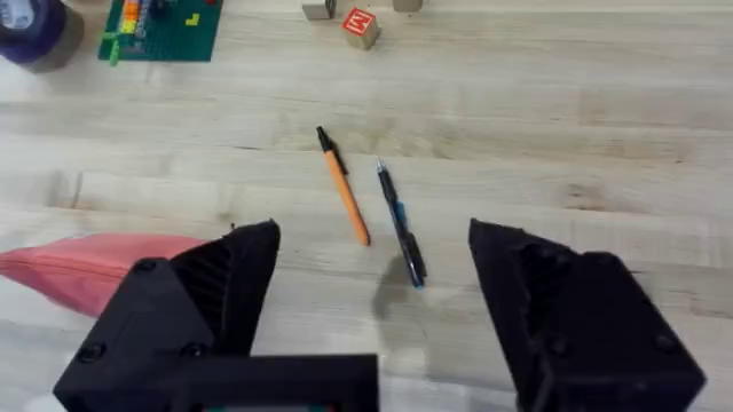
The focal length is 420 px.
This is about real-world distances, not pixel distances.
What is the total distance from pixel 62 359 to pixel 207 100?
33.7cm

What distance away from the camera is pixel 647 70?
44.1 cm

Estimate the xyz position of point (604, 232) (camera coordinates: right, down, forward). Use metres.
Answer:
(0.228, 0.032, 0.410)

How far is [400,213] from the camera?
0.442m

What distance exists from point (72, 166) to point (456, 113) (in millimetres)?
474

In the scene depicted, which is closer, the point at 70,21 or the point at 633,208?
the point at 633,208

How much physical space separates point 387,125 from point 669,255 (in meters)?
0.307

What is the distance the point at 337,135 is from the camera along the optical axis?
47.7cm

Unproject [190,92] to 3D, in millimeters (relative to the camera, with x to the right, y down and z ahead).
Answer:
(-225, -135, 522)

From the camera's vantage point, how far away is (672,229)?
0.401 m

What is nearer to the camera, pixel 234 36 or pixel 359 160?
pixel 359 160

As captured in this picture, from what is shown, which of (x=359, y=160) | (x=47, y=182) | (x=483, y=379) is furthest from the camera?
(x=47, y=182)

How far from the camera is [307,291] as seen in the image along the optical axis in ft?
1.451

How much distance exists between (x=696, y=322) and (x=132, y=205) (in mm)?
601

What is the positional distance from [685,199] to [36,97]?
2.554 ft

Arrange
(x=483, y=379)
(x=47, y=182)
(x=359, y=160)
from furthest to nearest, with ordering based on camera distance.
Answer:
(x=47, y=182) → (x=359, y=160) → (x=483, y=379)

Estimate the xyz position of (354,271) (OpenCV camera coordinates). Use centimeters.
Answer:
(-1.8, 7.5, 43.9)

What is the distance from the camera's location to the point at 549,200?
425mm

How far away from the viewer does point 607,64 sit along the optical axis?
0.449 metres

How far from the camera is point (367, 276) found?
43.6 cm

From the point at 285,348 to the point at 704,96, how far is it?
0.499 meters

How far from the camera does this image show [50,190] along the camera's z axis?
1.706ft

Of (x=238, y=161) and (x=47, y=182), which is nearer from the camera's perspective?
(x=238, y=161)
